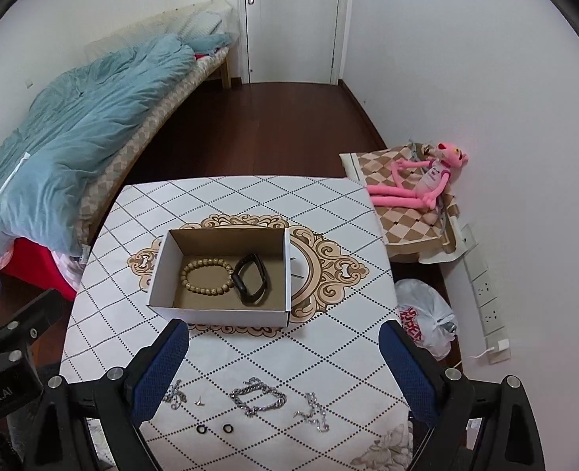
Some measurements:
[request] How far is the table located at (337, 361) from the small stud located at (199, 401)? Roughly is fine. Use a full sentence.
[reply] The real-world distance between the table located at (337, 361) and the small stud located at (199, 401) is approximately 20 centimeters.
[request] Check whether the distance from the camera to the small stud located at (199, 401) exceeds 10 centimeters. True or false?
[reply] true
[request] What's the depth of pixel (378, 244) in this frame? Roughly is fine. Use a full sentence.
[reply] Pixel (378, 244) lies at roughly 41 centimeters from the camera.
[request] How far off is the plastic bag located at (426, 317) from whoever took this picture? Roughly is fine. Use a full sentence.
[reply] The estimated depth of the plastic bag located at (426, 317) from the camera is 60 centimeters.
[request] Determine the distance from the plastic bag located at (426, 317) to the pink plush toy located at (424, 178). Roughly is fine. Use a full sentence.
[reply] A string stretched from the plastic bag located at (426, 317) to the pink plush toy located at (424, 178) would measure 46 centimeters.
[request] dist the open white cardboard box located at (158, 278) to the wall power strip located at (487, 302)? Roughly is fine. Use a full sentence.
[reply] A straight line from the open white cardboard box located at (158, 278) to the wall power strip located at (487, 302) would be 80 centimeters long.
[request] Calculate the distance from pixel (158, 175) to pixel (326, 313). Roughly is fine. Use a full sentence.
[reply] The segment joining pixel (158, 175) and pixel (326, 313) has a length of 125 centimeters.
